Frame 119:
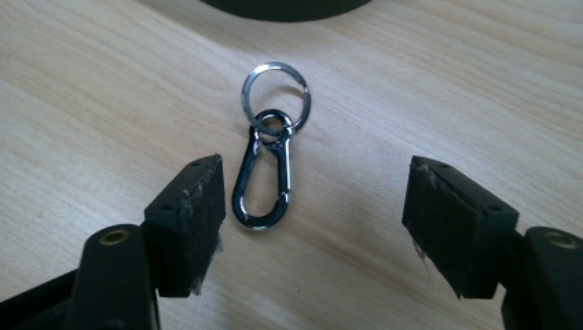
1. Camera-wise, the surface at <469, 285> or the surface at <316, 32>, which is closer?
surface at <469, 285>
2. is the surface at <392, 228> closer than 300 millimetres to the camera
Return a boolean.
True
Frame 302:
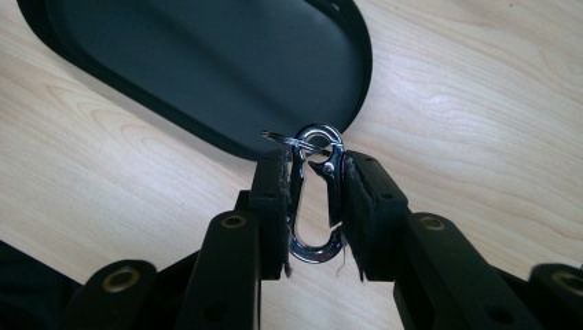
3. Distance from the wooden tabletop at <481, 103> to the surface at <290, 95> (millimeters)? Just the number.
161
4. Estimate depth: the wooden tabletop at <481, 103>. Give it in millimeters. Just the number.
250
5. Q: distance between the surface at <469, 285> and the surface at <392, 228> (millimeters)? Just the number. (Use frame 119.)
51
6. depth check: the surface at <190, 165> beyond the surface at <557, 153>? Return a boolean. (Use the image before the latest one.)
False
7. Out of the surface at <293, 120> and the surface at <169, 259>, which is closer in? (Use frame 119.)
surface at <169, 259>
